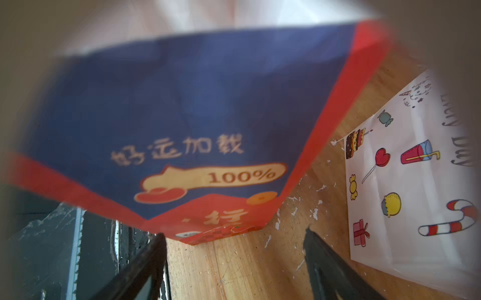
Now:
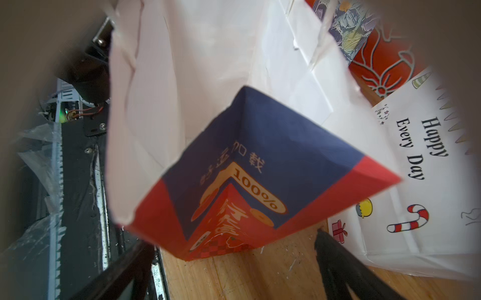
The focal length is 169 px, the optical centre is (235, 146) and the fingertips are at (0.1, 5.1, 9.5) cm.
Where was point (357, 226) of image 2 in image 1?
[381, 227]
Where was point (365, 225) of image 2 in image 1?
[392, 226]
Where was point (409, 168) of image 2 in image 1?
[454, 152]
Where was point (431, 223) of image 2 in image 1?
out of view
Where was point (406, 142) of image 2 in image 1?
[451, 120]
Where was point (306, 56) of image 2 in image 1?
out of view
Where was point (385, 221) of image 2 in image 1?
[417, 221]
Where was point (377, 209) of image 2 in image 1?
[406, 205]
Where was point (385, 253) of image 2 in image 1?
[416, 262]
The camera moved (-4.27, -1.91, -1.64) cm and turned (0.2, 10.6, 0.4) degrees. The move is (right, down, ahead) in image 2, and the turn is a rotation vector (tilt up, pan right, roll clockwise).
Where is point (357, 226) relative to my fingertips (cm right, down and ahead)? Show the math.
Same point in image 1: (381, 227)
Lens distortion: small
With the camera's turn undone = (381, 227) rotated by (-0.2, -10.6, -0.4) degrees = (334, 217)
Parallax in x = 334 - 357 = -23 px
Pixels from centre = 334 - 235 = 99 px
Depth = (focal length * move right - pixels from centre * move ahead) / parallax = (169 * (-4.27) - 99 * (-1.64)) / (-23) = (-721.63 - (-162.36)) / (-23) = -559.27 / (-23) = 24.3 cm
Right of the camera ≈ 17.6 cm
Down from the camera ≈ 10.8 cm
Offset = (right, down, depth) - fingertips = (17.6, 10.8, 24.3) - (0.1, 5.1, 9.5) = (17.5, 5.7, 14.8) cm
Between the fingers? no
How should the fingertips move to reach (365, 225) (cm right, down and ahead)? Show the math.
Same point in image 1: (392, 226)
Lens distortion: small
With the camera's turn undone = (392, 226) rotated by (-0.2, -10.6, -0.4) degrees = (342, 215)
Parallax in x = 342 - 365 = -23 px
Pixels from centre = 342 - 235 = 107 px
Depth = (focal length * move right - pixels from centre * move ahead) / parallax = (169 * (-4.27) - 107 * (-1.64)) / (-23) = (-721.63 - (-175.48)) / (-23) = -546.15 / (-23) = 23.7 cm
Right of the camera ≈ 18.4 cm
Down from the camera ≈ 10.5 cm
Offset = (right, down, depth) - fingertips = (18.4, 10.5, 23.7) - (0.1, 5.1, 9.5) = (18.3, 5.4, 14.2) cm
Between the fingers? no
